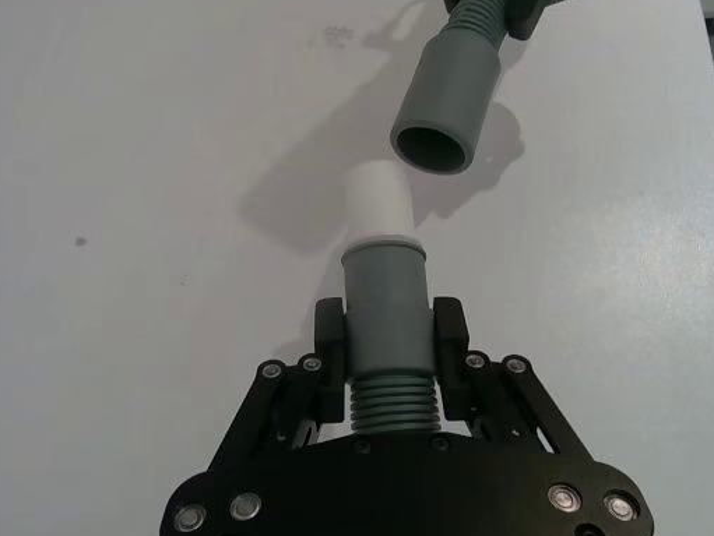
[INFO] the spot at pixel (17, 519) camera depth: 19.8 centimeters
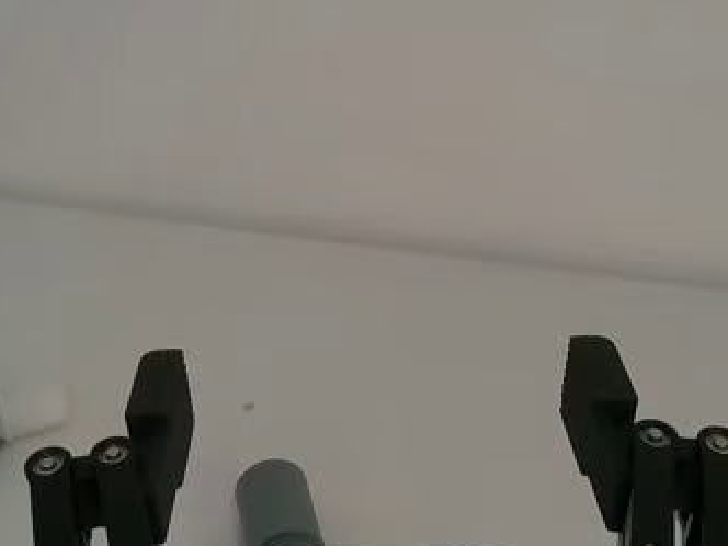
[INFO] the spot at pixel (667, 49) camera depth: 40.3 centimeters
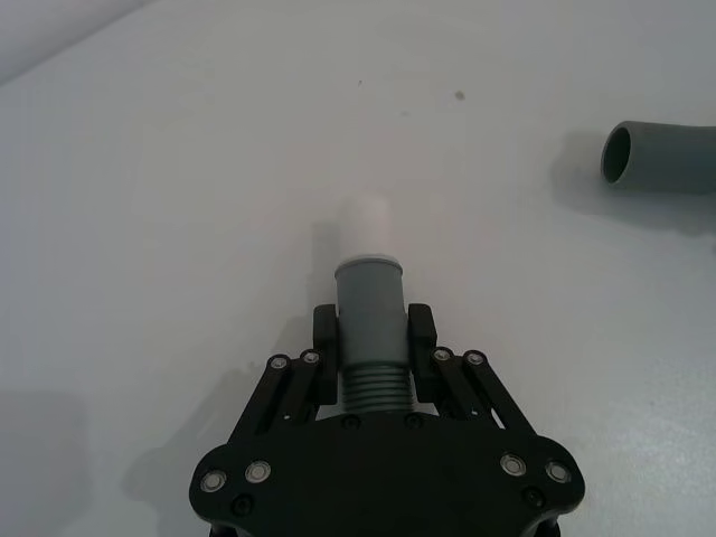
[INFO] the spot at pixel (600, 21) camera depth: 25.7 centimeters
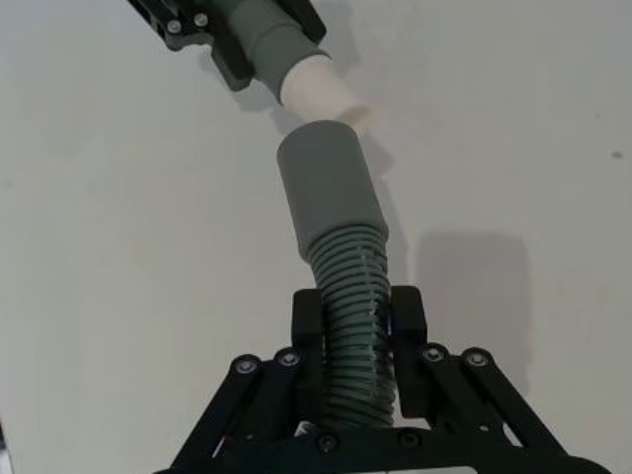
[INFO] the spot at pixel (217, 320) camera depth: 26.5 centimeters
